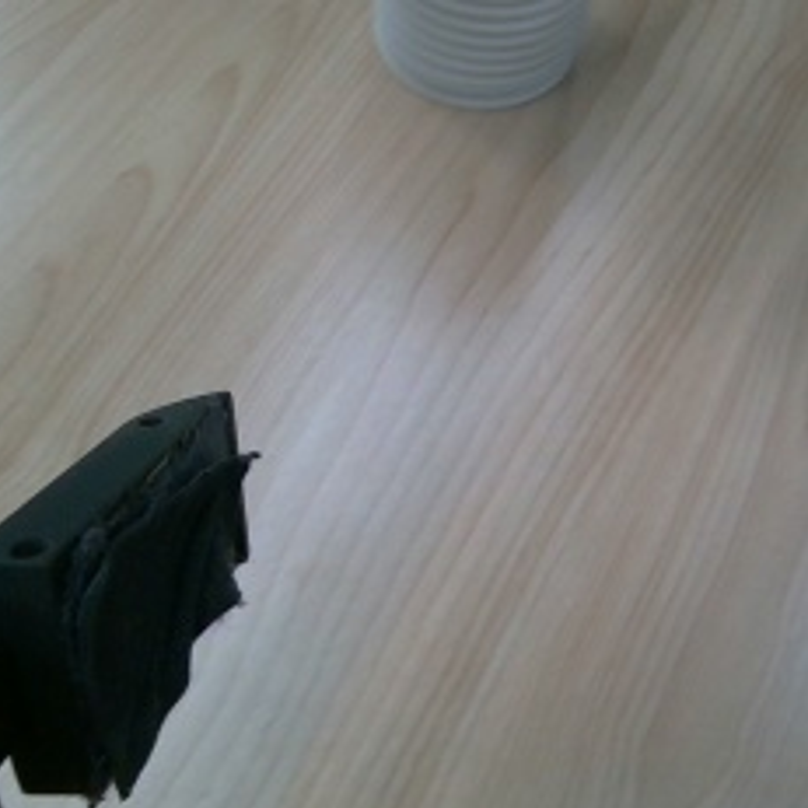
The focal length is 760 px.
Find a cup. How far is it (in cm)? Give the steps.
Pixel: (480, 54)
Opposite edges: (383, 54), (575, 54)
Span in the image = 575 - 383 = 192 px
Physical span ~ 6.6 cm
Depth = focal length * physical span / span in the image = 760 * 6.6 / 192 = 26.1 cm
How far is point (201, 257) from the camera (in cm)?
23.0
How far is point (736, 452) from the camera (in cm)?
22.4
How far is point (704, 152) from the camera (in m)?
0.263
